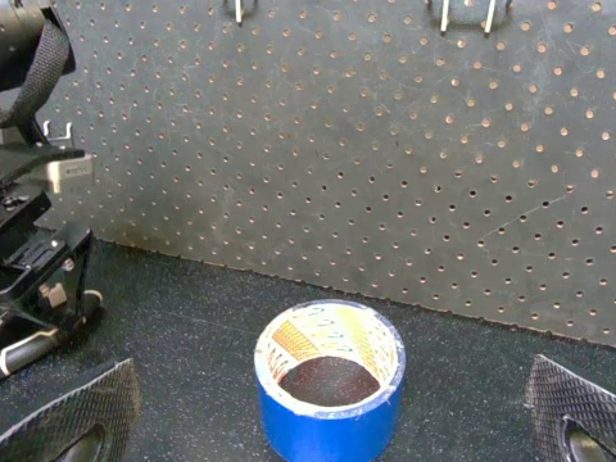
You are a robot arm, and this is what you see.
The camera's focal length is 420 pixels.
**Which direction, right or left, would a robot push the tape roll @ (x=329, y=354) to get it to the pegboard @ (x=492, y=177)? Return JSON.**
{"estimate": "right"}

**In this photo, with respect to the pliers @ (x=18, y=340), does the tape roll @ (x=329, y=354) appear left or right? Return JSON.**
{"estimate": "right"}

